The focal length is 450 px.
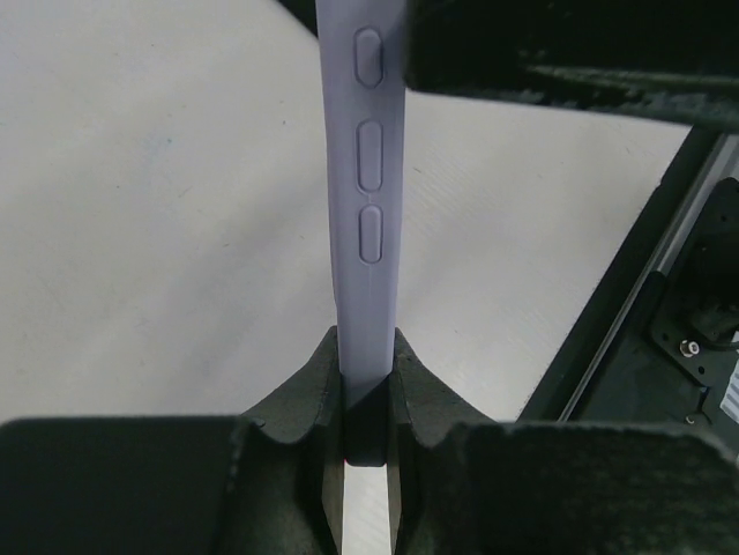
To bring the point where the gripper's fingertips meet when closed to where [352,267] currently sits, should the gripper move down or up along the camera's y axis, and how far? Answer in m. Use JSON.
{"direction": "up", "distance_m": 0.020}

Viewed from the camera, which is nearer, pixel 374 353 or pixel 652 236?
pixel 374 353

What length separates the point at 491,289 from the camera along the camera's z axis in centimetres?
33.3

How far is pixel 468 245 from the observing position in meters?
0.336

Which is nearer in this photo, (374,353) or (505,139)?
(374,353)

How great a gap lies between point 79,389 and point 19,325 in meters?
0.048

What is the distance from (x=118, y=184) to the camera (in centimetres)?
27.8

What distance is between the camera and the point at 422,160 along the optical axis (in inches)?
13.45

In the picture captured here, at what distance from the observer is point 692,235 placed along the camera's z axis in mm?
382

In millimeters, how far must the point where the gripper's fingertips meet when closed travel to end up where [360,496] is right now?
169

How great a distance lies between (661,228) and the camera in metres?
0.391

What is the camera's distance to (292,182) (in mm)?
310

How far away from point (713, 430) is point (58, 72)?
533 millimetres

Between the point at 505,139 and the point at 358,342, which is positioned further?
the point at 505,139

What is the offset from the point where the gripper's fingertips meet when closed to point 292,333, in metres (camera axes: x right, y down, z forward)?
(-0.049, 0.014, 0.137)

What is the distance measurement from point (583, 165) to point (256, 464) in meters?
0.408

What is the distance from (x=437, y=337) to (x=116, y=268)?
0.679 feet

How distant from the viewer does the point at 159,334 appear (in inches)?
10.44

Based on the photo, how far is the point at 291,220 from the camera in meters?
0.303

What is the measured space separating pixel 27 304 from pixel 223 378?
0.377ft

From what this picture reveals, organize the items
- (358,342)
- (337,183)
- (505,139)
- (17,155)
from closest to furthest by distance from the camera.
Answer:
(337,183), (358,342), (17,155), (505,139)

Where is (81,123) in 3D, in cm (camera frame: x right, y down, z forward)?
(-18.2, -10.1, 28.0)

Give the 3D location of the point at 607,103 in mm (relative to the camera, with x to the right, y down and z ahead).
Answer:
(26, -20, 50)

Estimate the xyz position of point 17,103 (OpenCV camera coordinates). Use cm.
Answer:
(-21.6, -11.0, 27.3)

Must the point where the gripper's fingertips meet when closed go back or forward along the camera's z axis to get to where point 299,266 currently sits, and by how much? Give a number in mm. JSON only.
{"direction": "forward", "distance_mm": 148}

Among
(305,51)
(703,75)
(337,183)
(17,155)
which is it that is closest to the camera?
(703,75)

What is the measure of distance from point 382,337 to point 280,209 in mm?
226
